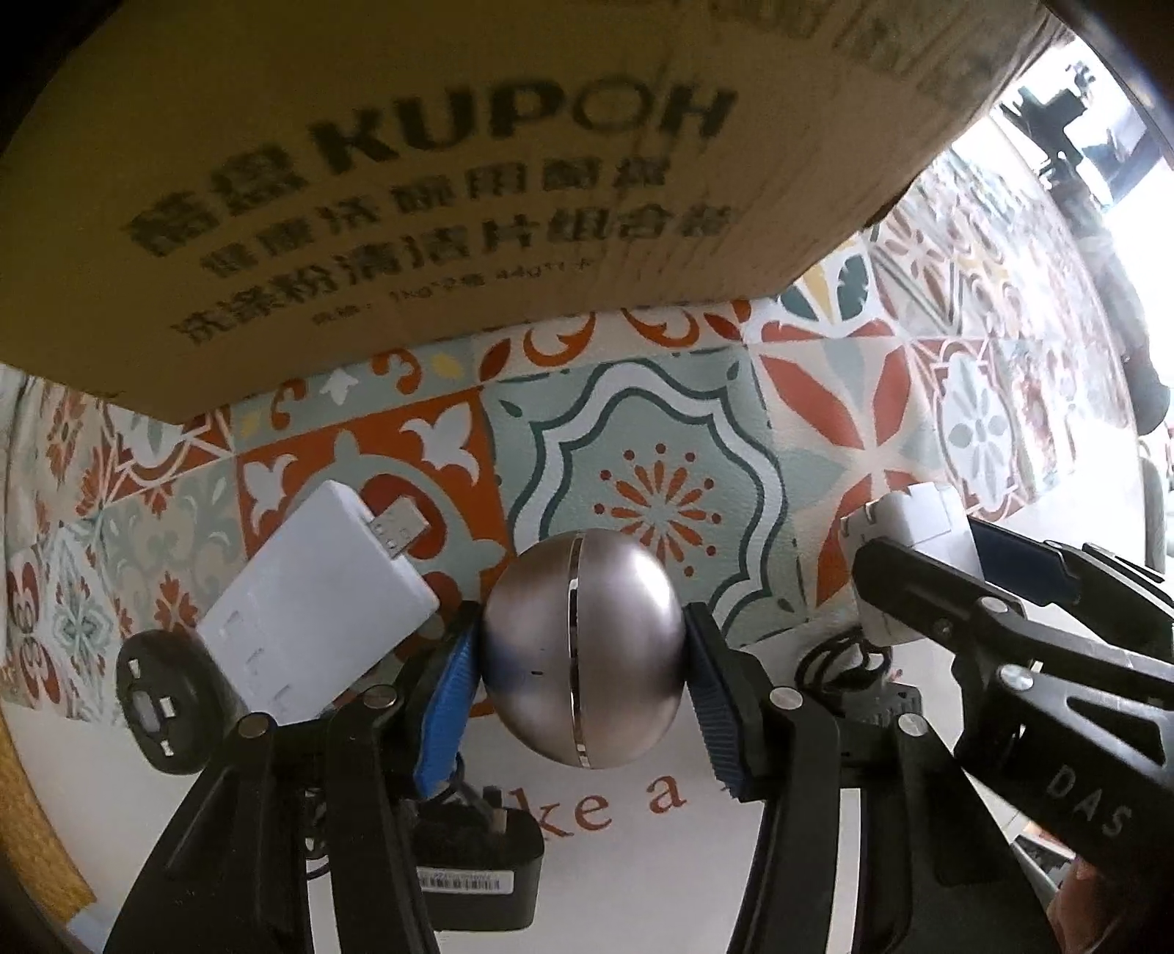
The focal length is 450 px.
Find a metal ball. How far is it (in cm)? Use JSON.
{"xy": [585, 624], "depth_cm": 9.4}
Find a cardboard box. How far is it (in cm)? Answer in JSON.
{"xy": [258, 194], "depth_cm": 4.4}
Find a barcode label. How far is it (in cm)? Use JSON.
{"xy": [442, 875], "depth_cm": 9.0}
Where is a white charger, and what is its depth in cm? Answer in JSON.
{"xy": [332, 594], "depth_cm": 10.7}
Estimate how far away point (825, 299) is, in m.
0.150
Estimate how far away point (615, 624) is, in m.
0.095
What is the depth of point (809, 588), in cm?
14.0
